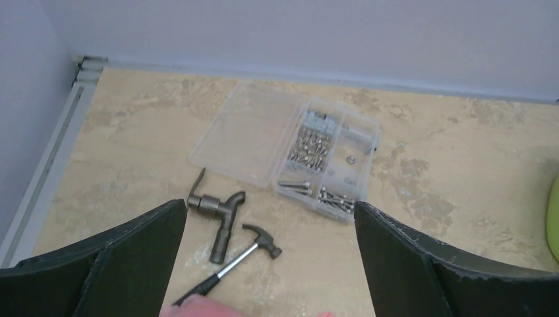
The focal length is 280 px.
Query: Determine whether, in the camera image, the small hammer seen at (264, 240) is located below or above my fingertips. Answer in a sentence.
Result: The small hammer seen at (264, 240) appears below the fingertips in the camera image.
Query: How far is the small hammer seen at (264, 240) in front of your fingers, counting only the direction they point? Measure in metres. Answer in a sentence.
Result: Along where the gripper points, the separation between its tips and the small hammer seen at (264, 240) is 0.095 metres.
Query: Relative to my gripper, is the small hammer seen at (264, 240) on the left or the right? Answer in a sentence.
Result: To center on the small hammer seen at (264, 240), the arm must translate left.
